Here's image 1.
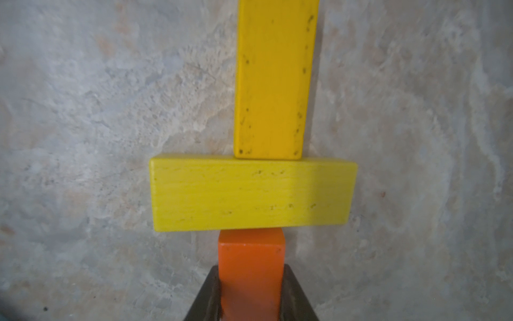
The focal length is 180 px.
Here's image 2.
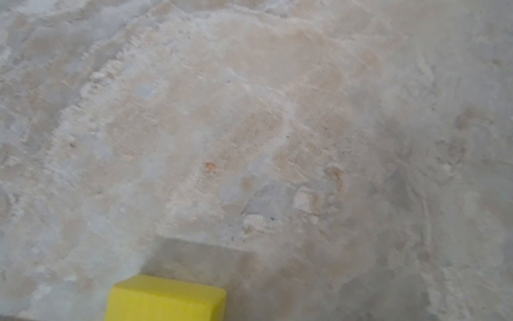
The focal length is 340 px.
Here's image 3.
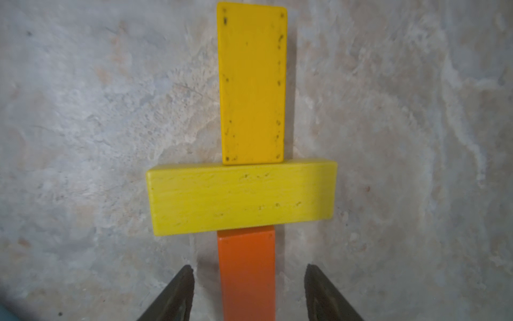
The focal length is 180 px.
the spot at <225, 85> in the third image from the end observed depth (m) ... 0.082
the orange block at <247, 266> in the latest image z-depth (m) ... 0.093
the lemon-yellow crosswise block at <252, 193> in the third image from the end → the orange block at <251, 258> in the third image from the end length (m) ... 0.027
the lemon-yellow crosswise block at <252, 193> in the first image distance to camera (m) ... 0.077
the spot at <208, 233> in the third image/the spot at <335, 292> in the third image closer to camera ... spot at <335, 292> in the third image
